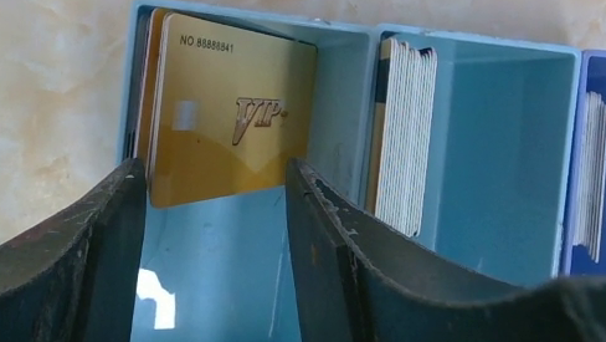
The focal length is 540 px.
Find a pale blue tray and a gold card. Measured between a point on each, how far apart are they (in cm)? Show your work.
Pale blue tray: pixel (473, 41), depth ≈ 17.0 cm
Gold card: pixel (231, 116), depth ≈ 16.8 cm
Gap across the image ≈ 8.1 cm
Depth gap = 17.0 − 16.8 = 0.2 cm
Straight-line distance = √(gap across the image² + depth gap²) = √(8.1² + 0.2²) = 8.1 cm
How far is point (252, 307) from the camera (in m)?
0.234
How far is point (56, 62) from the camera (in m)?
0.218
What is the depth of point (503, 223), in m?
0.199
